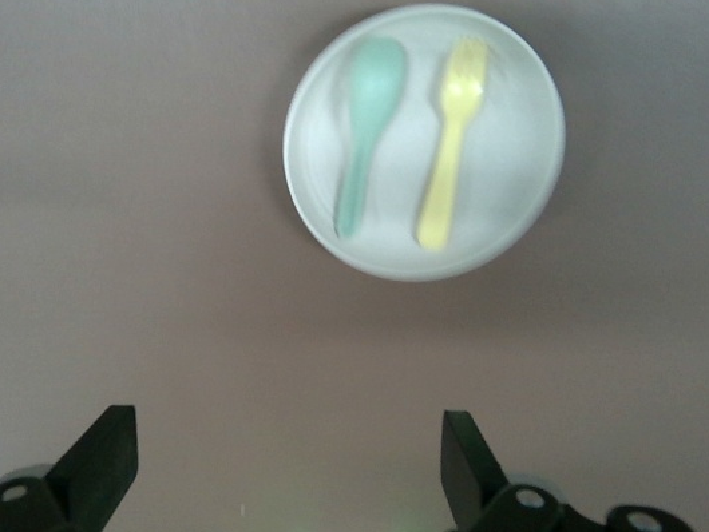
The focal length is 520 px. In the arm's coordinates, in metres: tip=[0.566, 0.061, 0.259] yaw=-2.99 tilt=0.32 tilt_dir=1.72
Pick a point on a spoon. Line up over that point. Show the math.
Spoon: at (379, 63)
Going straight down, the gripper lands at: (308, 193)
Gap right in the picture ≈ 0.051 m
Gap up in the picture ≈ 0.094 m
Picture right, in the arm's axes = (cos(yaw), sin(yaw)) = (cos(-2.99), sin(-2.99)) = (-0.989, -0.151)
Picture up, in the arm's axes = (-sin(yaw), cos(yaw)) = (0.151, -0.989)
Move = gap right × picture right + gap up × picture up = 0.051 × (-0.989, -0.151) + 0.094 × (0.151, -0.989) = (-0.036, -0.101) m
Goal = tip + move = (0.566, 0.061) + (-0.036, -0.101) = (0.530, -0.040) m
Length of the move = √((-0.036)² + (-0.101)²) = 0.107 m
Lined up already (within 0.02 m)? 0.107 ≥ 0.02, so no
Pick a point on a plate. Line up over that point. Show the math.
Plate: at (515, 137)
Going straight down, the gripper lands at: (308, 193)
Gap right in the picture ≈ 0.156 m
Gap up in the picture ≈ 0.040 m
Picture right, in the arm's axes = (cos(yaw), sin(yaw)) = (cos(-2.99), sin(-2.99)) = (-0.989, -0.151)
Picture up, in the arm's axes = (-sin(yaw), cos(yaw)) = (0.151, -0.989)
Move = gap right × picture right + gap up × picture up = 0.156 × (-0.989, -0.151) + 0.040 × (0.151, -0.989) = (-0.148, -0.063) m
Goal = tip + move = (0.566, 0.061) + (-0.148, -0.063) = (0.418, -0.002) m
Length of the move = √((-0.148)² + (-0.063)²) = 0.161 m
Lined up already (within 0.02 m)? 0.161 ≥ 0.02, so no
